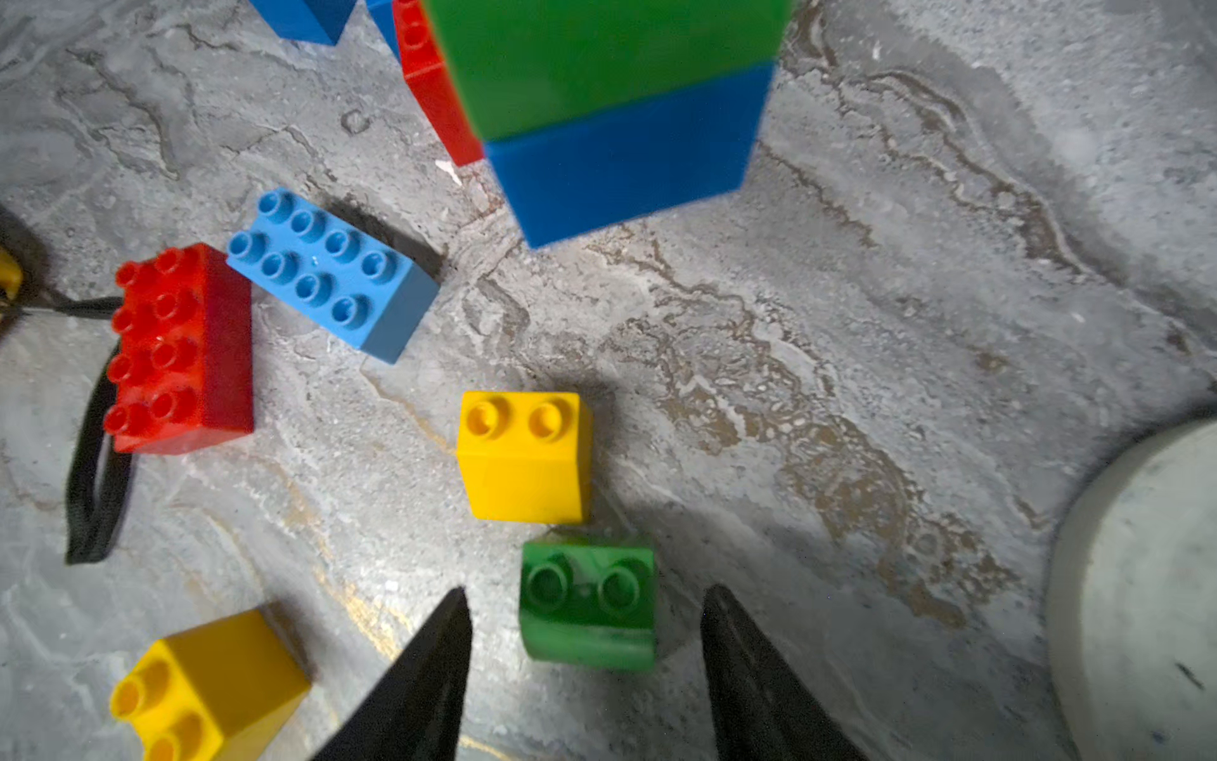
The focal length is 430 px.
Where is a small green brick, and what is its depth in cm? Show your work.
Position in the image: (585, 585)
Opposite edges: (519, 598), (653, 608)
Size in the image = sqrt((653 - 519)**2 + (608 - 598)**2) = 134 px
Physical size ~ 3.1 cm
Depth = focal length * physical size / size in the image = 430 * 3.1 / 134 = 9.9 cm
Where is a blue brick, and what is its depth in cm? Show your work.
Position in the image: (357, 286)
Opposite edges: (253, 224), (417, 324)
Size in the image = sqrt((417 - 253)**2 + (324 - 224)**2) = 192 px
Physical size ~ 6.6 cm
Depth = focal length * physical size / size in the image = 430 * 6.6 / 192 = 14.8 cm
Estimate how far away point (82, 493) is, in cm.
15.1
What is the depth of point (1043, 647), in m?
0.11
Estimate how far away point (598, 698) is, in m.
0.12
